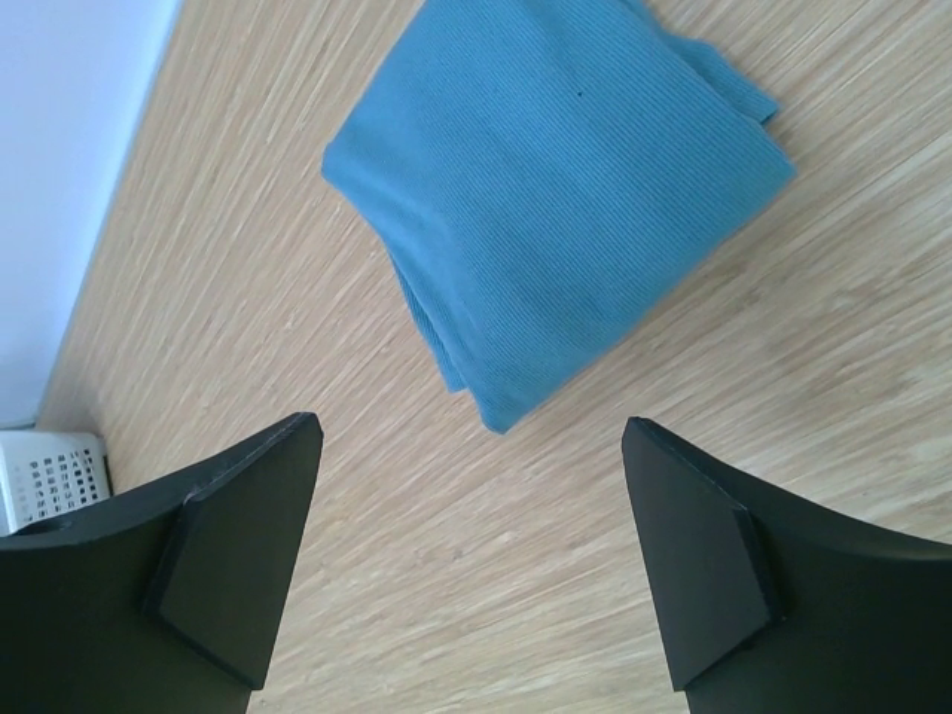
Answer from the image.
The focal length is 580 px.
from the fingertips, is the cloth near x=546, y=156 under 2 inches away
1. No 2. Yes
1
